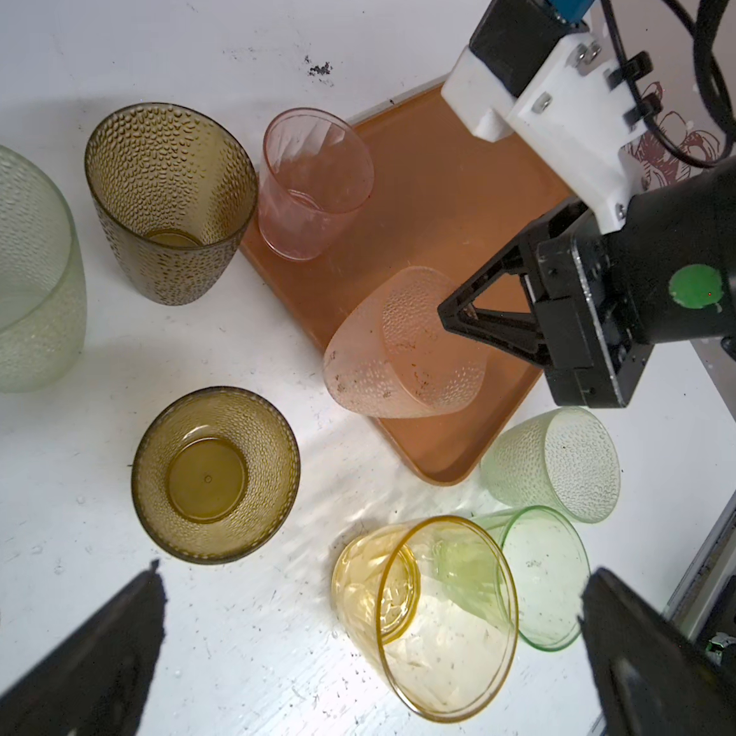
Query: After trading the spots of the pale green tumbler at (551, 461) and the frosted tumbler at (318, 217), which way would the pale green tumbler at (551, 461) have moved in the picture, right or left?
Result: left
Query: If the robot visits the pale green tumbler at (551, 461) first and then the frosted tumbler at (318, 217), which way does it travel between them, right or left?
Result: left
